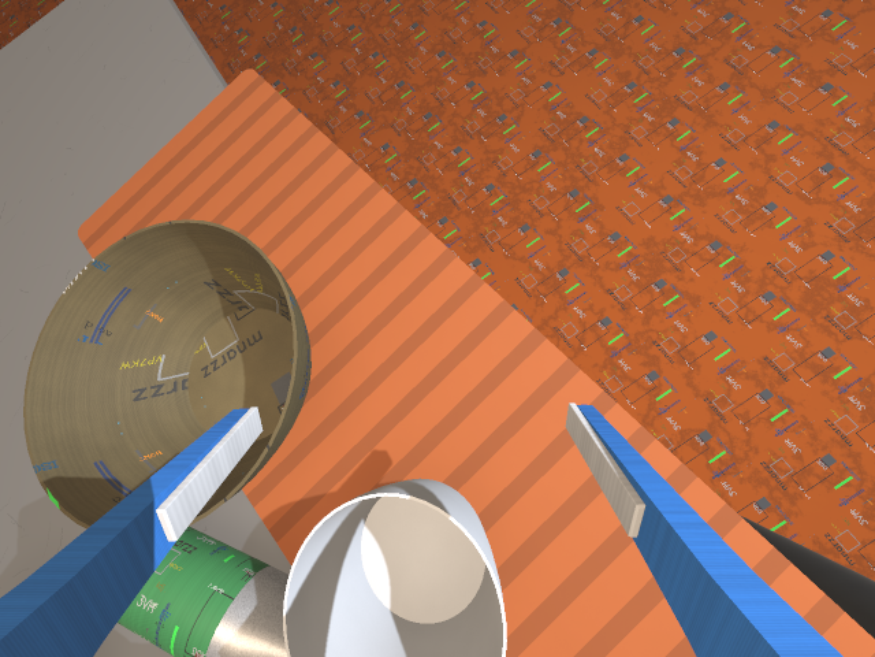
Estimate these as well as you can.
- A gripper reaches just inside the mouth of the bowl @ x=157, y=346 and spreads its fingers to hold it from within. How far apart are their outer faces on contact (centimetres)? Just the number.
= 16.9
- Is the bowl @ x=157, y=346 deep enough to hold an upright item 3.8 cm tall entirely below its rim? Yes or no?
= yes
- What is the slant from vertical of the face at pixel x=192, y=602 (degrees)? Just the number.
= 61
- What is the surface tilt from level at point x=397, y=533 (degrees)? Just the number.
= 0
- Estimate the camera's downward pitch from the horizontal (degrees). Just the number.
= 75
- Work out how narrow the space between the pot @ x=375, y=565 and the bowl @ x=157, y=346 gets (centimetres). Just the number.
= 3.9
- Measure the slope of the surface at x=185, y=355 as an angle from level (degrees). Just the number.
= 56
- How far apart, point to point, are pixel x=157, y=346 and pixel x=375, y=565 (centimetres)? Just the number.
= 21.8
